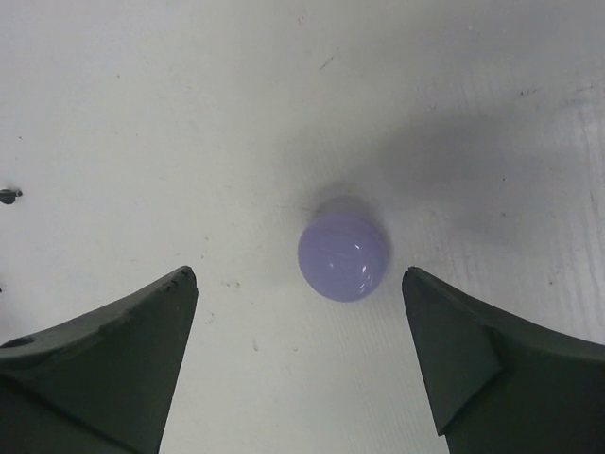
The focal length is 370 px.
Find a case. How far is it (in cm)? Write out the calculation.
Location: (342, 260)
Edges: (310, 223), (375, 288)
Size in pixels = sqrt((375 - 310)^2 + (288 - 223)^2) = 92 px
True size ≈ 4.8 cm
Depth = focal length * true size / size in pixels = 370 * 4.8 / 92 = 19.3 cm
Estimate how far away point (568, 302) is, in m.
0.159
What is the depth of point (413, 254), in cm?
18.8
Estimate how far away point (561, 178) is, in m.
0.148
